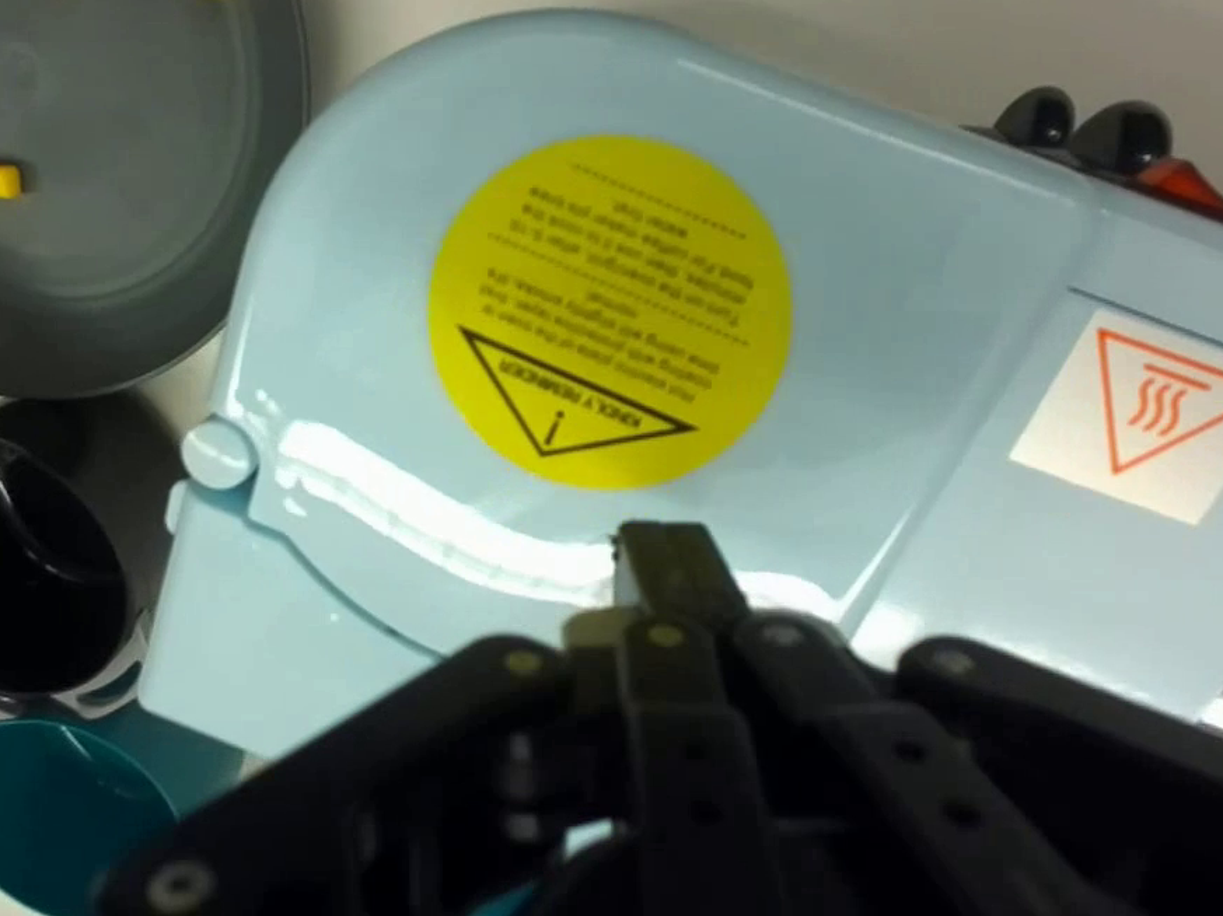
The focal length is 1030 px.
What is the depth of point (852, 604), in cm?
20.0
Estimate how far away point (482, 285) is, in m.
0.186
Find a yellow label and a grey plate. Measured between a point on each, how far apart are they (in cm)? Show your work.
Yellow label: pixel (611, 276), depth ~ 18.1 cm
Grey plate: pixel (94, 76), depth ~ 39.2 cm
Difference in the image plane ~ 20.3 cm
Depth difference = 39.2 - 18.1 = 21.1 cm
Distance = sqrt(difference in the image plane**2 + depth difference**2) = sqrt(20.3**2 + 21.1**2) = 29.3 cm
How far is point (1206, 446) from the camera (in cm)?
18.0
